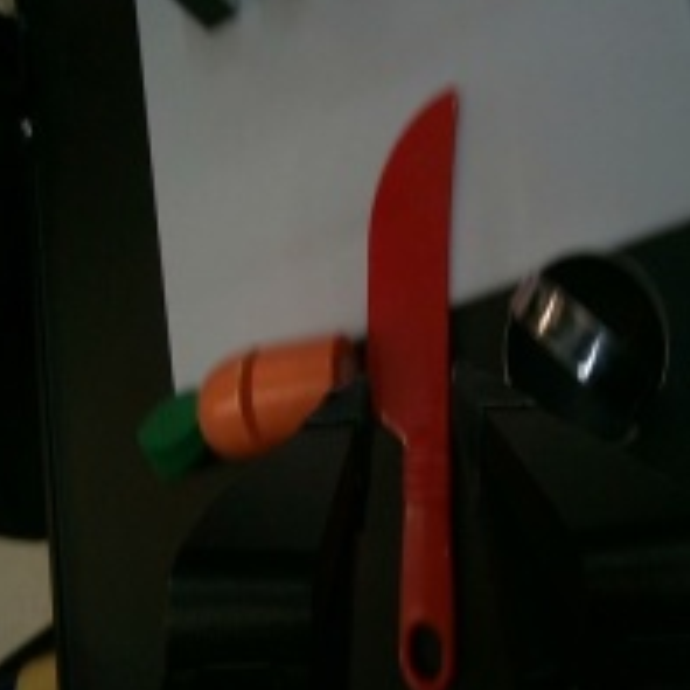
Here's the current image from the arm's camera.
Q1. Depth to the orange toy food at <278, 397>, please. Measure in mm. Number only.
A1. 236

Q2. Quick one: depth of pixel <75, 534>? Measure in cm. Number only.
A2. 32.1

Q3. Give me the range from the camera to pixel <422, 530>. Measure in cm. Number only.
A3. 22.0

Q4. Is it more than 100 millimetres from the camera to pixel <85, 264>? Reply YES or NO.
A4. YES

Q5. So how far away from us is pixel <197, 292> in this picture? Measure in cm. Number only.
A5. 28.7

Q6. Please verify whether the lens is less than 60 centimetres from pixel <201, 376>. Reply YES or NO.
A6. YES

